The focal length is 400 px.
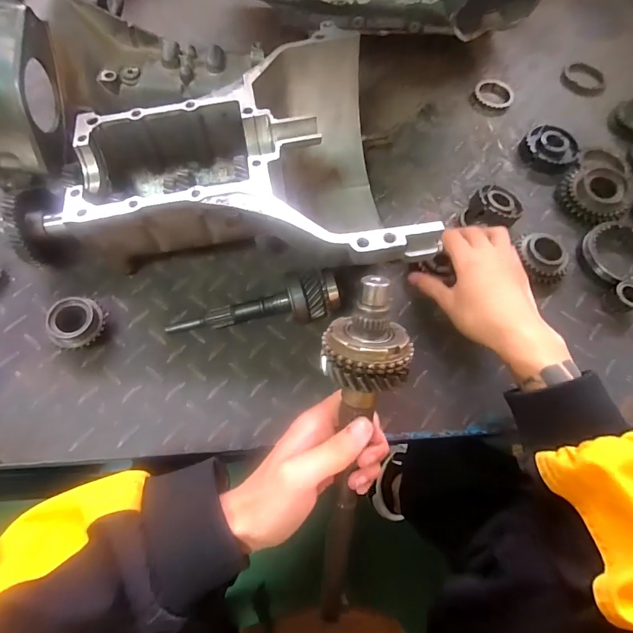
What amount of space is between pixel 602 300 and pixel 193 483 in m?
0.457

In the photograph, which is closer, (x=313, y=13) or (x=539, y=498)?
(x=539, y=498)

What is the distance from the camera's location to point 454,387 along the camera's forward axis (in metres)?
0.416

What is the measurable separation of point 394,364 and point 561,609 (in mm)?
249

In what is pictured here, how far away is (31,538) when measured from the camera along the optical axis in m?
0.248

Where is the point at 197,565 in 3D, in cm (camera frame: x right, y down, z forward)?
(-7.6, 15.6, 24.8)

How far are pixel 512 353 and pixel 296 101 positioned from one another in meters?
0.341

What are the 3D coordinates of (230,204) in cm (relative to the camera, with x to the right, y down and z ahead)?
(-7.1, -9.1, 31.6)

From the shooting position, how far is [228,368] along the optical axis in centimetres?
38.3

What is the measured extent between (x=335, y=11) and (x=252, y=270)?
398mm

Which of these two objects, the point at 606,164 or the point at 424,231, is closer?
the point at 424,231

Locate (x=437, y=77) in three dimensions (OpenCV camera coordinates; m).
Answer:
(0.173, -0.350, 0.595)

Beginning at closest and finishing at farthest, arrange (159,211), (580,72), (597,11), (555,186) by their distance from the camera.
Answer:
(159,211), (555,186), (580,72), (597,11)

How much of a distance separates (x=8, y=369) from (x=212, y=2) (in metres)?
0.598

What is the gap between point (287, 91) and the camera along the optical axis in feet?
1.416

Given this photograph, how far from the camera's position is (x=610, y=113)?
0.586 metres

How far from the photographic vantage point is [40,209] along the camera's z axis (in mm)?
360

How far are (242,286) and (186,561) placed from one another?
0.254m

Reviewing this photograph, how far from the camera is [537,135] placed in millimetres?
539

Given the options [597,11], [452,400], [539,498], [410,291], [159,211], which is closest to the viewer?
[159,211]

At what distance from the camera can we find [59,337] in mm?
349

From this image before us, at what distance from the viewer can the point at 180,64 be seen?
426mm

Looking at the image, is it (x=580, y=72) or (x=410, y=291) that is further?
(x=580, y=72)
